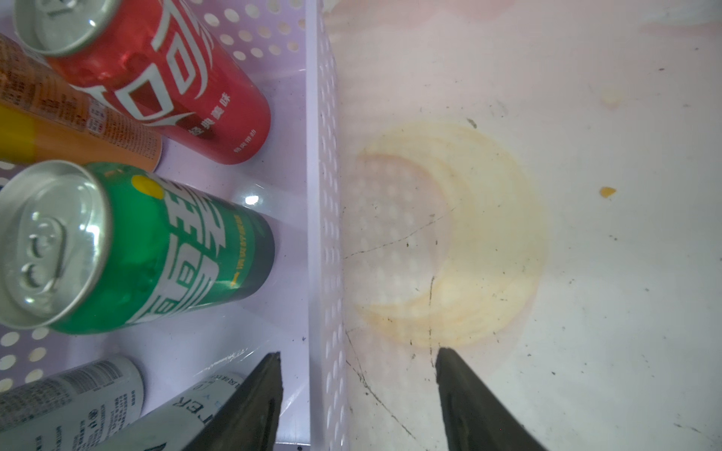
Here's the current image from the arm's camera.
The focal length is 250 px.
From the jaws, how far left or right is the silver-white can seen at 66,410? Answer in a sentence.
To be in line with the silver-white can seen at 66,410, the fingertips should slide 17.9 centimeters left.

From the jaws, how far left or right is the bright green can seen at 124,248? Answer in a sentence.
To be in line with the bright green can seen at 124,248, the fingertips should slide 8.7 centimeters left.

Looking through the gripper camera, what's the vertical distance between the gripper's aim line and the silver-white can seen at 66,410? Answer in a sentence.
Viewed through the wrist-mounted camera, the silver-white can seen at 66,410 is displaced vertically from the gripper's boresight by 7.9 centimeters down.

Given the wrist camera frame, should the end effector be moved up or down to point directly at the bright green can seen at 124,248? Answer in a sentence.
Aiming the end effector at the bright green can seen at 124,248 requires, in the camera image, a move up.

How far into the scene is the silver-white can seen at 66,410, counting from the camera? Answer in a sentence.
The silver-white can seen at 66,410 is at a depth of 15.5 centimeters.

